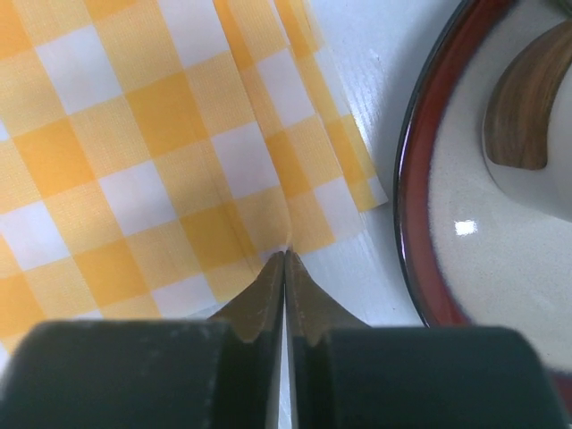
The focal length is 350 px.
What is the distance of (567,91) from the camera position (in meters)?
0.080

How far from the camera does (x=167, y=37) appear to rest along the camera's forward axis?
130 millimetres

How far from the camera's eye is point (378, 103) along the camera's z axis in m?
0.135

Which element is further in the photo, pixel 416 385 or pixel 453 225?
pixel 453 225

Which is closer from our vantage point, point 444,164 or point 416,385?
point 416,385

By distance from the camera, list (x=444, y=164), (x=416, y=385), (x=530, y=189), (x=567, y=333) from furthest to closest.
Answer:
1. (x=567, y=333)
2. (x=444, y=164)
3. (x=530, y=189)
4. (x=416, y=385)

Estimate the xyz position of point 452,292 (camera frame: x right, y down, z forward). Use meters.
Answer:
(0.067, 0.031, 0.137)

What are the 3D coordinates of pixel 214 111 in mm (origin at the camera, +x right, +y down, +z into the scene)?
(-27, -39, 135)

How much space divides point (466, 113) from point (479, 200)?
3.3 cm

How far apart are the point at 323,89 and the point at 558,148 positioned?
0.079 meters

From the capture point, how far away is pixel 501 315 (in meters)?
0.143

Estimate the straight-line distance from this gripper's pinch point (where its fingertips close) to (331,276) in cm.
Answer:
2.4

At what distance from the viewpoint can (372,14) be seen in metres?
0.129

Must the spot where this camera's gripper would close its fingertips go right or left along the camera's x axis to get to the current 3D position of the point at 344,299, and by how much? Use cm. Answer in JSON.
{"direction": "right", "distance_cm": 2.8}

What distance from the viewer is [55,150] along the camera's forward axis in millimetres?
139

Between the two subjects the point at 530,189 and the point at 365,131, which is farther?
the point at 365,131

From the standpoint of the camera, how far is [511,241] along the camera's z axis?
0.448 feet

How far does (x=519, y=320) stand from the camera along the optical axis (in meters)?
0.145

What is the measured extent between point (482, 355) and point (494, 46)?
0.123 m

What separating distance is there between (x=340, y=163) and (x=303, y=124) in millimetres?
21

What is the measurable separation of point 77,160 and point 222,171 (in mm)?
59

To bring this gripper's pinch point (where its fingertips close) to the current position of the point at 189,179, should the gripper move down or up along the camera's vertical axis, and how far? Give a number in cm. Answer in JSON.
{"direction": "up", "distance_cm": 3.1}

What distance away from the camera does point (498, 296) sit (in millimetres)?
142

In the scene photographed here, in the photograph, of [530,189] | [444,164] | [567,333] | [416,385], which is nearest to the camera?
[416,385]

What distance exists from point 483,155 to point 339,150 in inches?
2.08

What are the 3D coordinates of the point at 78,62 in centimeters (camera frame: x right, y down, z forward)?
(-7.8, -5.7, 13.3)

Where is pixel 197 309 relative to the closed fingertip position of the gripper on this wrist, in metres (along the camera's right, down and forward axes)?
(-0.036, 0.024, 0.001)
